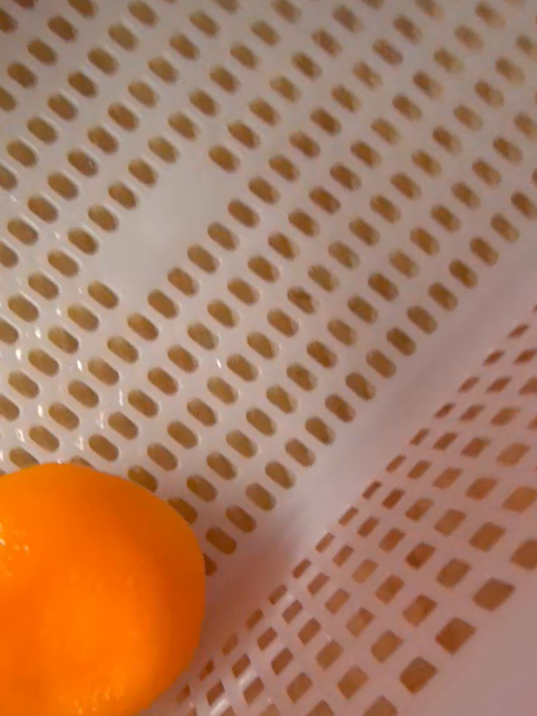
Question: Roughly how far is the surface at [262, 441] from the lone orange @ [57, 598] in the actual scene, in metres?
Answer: 0.085 metres.

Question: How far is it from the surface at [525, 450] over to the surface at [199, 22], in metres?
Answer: 0.170 metres.

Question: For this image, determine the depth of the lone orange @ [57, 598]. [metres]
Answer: 0.144 metres.

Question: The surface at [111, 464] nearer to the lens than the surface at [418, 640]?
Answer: No.

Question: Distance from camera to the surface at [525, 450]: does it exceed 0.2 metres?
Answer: No.

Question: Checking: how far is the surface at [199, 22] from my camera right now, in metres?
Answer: 0.230 metres.

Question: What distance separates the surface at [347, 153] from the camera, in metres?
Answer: 0.225 metres.

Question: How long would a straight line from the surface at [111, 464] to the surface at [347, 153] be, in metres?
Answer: 0.125 metres.

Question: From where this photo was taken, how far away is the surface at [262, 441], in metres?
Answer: 0.205 metres.

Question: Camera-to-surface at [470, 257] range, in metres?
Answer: 0.222 metres.

